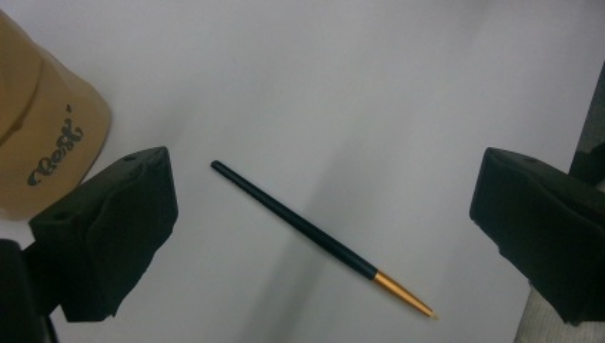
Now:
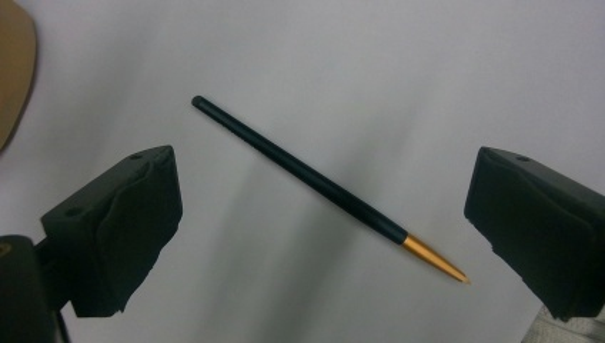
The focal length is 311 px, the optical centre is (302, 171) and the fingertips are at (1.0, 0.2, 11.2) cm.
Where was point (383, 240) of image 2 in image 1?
[357, 277]
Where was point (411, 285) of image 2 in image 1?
[385, 320]
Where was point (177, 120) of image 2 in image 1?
[199, 181]
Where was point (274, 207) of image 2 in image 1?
[267, 249]
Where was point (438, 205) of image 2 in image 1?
[412, 246]
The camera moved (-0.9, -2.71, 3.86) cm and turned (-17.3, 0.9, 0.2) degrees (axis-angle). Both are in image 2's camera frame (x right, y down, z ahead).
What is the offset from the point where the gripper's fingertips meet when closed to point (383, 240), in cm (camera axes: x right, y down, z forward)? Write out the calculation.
In image 1: (357, 277)
Lens distortion: small
With the camera's turn undone = (357, 277) rotated by (17.3, -0.9, -0.2) degrees = (349, 179)
Disparity in y = 179 - 240 = -61 px
Pixels from centre = 179 - 171 = 8 px
Depth = (focal length · move down - pixels from centre · move ahead) / disparity = (311 · (-2.71) - 8 · 3.86) / (-61) = (-842.81 - 30.88) / (-61) = -873.69 / (-61) = 14.3 cm
Right of the camera = (x - centre x) · depth / focal length = (383 - 302) · 14.3 / 311 = 3.7 cm
Down from the camera = (y - centre y) · depth / focal length = (240 - 171) · 14.3 / 311 = 3.2 cm
Offset = (right, down, depth) - fingertips = (3.7, 3.2, 14.3) - (1.0, 0.2, 11.2) = (2.7, 3.0, 3.1) cm
Is that point where the fingertips would close? no
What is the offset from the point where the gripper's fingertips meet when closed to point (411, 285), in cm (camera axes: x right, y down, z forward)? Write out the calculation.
In image 1: (385, 320)
Lens distortion: small
With the camera's turn undone = (385, 320) rotated by (17.3, -0.9, -0.2) degrees = (373, 216)
Disparity in y = 216 - 285 = -69 px
Pixels from centre = 216 - 171 = 45 px
Depth = (focal length · move down - pixels from centre · move ahead) / disparity = (311 · (-2.71) - 45 · 3.86) / (-69) = (-842.81 - 173.7) / (-69) = -1016.51 / (-69) = 14.7 cm
Right of the camera = (x - centre x) · depth / focal length = (411 - 302) · 14.7 / 311 = 5.2 cm
Down from the camera = (y - centre y) · depth / focal length = (285 - 171) · 14.7 / 311 = 5.4 cm
Offset = (right, down, depth) - fingertips = (5.2, 5.4, 14.7) - (1.0, 0.2, 11.2) = (4.2, 5.2, 3.5) cm
Is that point where the fingertips would close? no
